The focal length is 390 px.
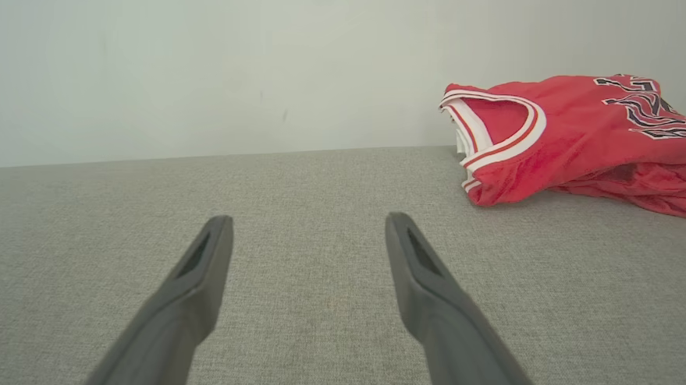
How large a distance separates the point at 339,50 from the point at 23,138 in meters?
0.590

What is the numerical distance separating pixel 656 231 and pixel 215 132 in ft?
1.938

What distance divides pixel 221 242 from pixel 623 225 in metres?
0.319

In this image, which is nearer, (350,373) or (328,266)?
(350,373)

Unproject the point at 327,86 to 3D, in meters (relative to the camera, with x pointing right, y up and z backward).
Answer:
(-0.025, 0.166, -0.611)

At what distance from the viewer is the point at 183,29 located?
1.893 feet

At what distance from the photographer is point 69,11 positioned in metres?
0.567

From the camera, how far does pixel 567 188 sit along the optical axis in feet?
1.110

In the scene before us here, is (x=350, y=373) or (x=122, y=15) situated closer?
(x=350, y=373)

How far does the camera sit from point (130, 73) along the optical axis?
1.992 feet

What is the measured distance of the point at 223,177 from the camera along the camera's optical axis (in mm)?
403

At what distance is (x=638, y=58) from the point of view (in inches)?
23.02

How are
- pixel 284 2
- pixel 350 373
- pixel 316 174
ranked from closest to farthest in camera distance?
pixel 350 373, pixel 316 174, pixel 284 2

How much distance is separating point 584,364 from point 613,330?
0.114 feet

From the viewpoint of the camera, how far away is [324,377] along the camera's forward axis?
19.0 cm

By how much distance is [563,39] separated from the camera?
57.6 centimetres

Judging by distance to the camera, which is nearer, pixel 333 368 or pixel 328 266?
pixel 333 368

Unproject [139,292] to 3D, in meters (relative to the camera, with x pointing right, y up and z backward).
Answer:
(-0.136, -0.067, -0.243)

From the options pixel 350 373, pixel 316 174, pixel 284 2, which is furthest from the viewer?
pixel 284 2

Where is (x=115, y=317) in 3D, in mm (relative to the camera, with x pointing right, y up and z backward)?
(-143, -78, -227)

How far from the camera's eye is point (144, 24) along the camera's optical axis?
0.575m

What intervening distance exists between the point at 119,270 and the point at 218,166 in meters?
0.196

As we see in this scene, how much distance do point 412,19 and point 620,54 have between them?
1.023 ft
